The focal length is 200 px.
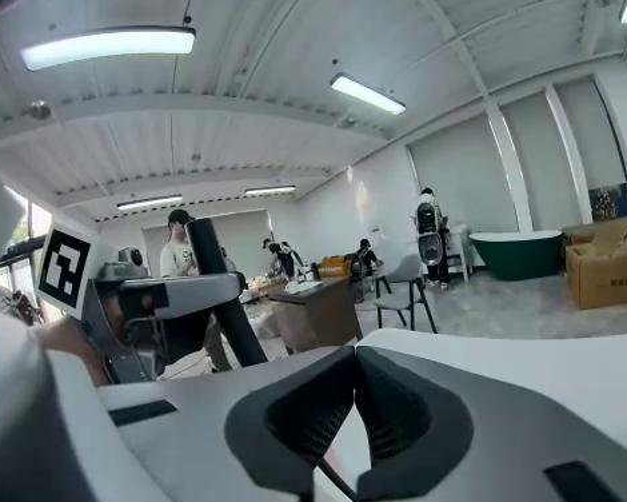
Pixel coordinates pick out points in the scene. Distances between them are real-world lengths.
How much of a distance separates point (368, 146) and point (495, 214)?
2.742 metres

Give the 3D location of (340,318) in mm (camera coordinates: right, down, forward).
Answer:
(224, 583, 1687)

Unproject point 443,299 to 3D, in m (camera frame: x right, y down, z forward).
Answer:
(1.628, 0.635, 2.193)

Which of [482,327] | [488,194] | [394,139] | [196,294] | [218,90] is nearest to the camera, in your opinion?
[196,294]

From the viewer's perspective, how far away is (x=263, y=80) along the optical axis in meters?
1.779

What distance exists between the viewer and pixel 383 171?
3.837 metres

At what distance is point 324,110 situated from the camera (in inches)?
98.25

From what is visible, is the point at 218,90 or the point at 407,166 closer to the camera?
the point at 218,90

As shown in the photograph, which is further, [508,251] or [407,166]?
[407,166]

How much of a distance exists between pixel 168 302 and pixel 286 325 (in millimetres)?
1978

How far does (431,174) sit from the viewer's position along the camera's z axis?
10.120ft

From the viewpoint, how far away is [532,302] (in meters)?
1.265

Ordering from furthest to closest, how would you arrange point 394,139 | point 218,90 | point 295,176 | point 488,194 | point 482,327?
point 295,176 → point 394,139 → point 488,194 → point 218,90 → point 482,327

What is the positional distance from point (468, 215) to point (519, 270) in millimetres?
1284

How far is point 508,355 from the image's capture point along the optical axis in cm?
47.0

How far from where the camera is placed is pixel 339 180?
16.222ft

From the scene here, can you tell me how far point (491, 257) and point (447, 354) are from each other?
2.184 meters

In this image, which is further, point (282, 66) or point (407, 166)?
point (407, 166)

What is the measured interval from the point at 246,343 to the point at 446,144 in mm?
3908

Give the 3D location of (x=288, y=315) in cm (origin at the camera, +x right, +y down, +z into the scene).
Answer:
(-23.8, 59.7, 185.8)

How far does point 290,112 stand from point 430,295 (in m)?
3.052

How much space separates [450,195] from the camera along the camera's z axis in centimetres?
289.2

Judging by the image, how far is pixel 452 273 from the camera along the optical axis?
2.902 m
